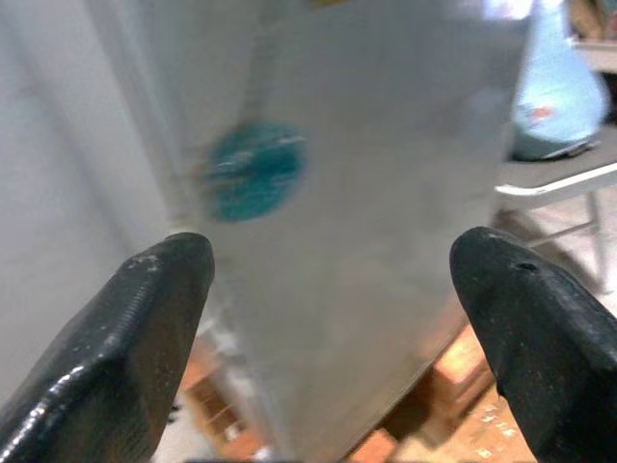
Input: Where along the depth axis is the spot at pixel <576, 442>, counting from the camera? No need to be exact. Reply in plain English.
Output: From where the picture was taken, the spot at pixel <576, 442> is about 6 cm away.
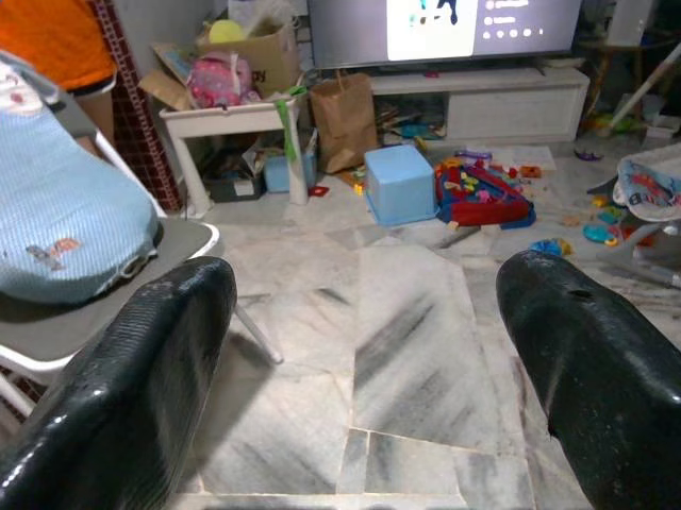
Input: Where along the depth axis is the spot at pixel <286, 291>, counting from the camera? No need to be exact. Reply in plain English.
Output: From where the picture was taken, the spot at pixel <286, 291> is about 130 cm away.
